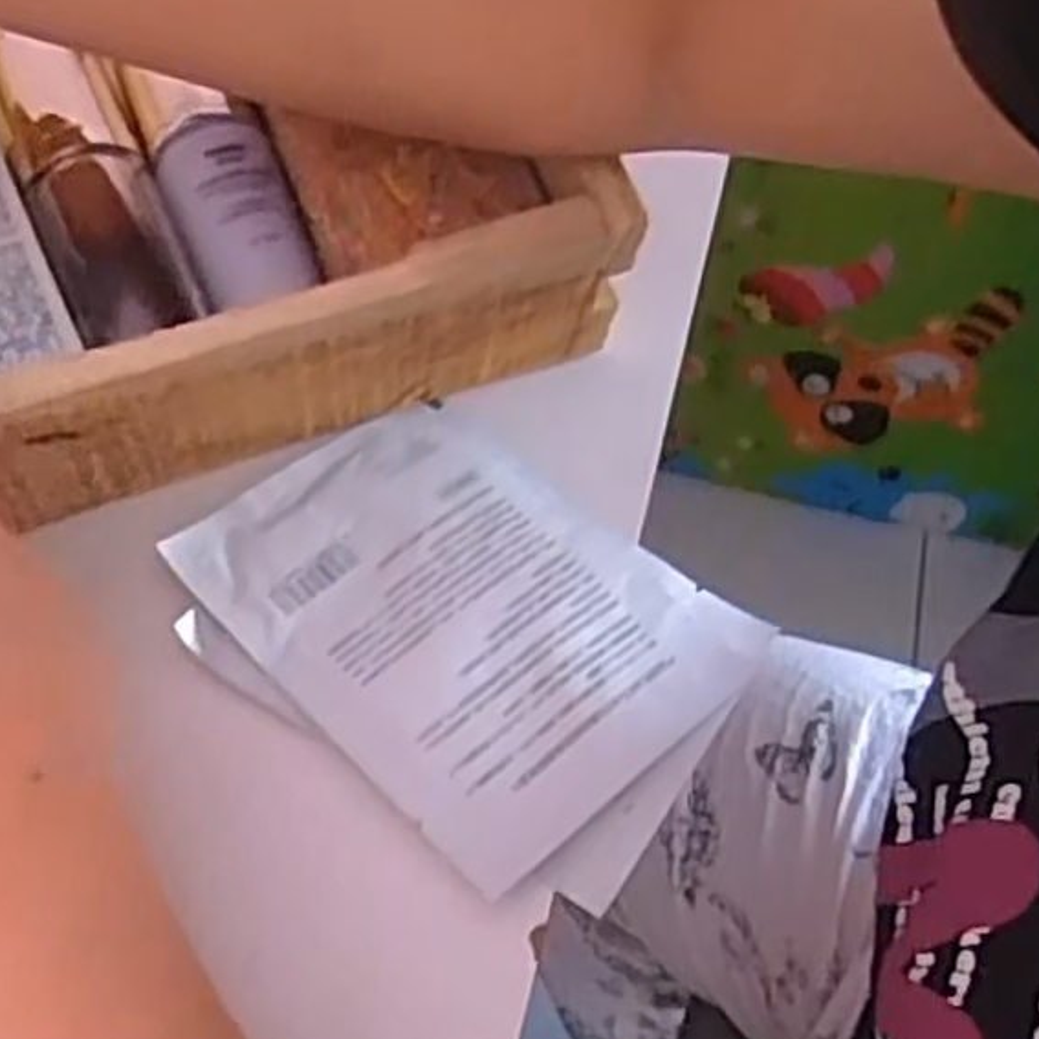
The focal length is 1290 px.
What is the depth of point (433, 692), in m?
0.328
